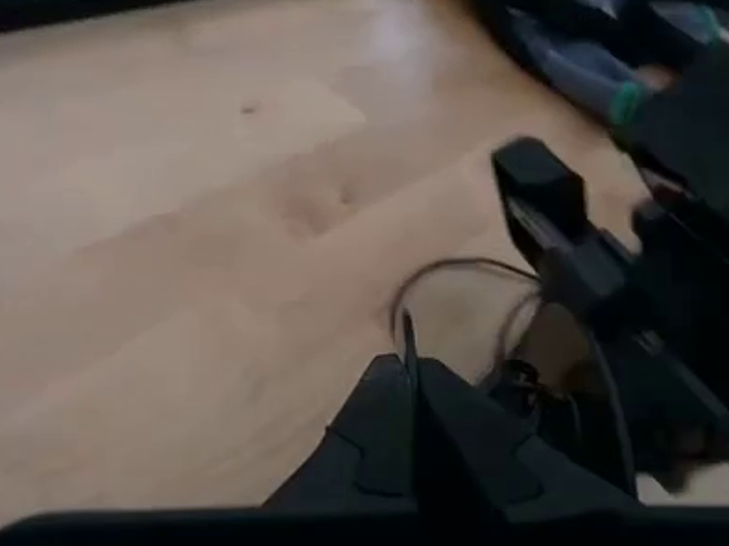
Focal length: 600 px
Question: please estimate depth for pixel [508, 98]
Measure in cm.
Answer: 40.2 cm

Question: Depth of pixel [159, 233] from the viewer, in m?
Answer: 0.239 m

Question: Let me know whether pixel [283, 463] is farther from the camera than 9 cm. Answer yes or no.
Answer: yes

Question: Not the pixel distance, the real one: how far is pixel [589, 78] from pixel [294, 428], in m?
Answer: 0.326 m

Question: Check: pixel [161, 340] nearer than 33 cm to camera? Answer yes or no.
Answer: yes

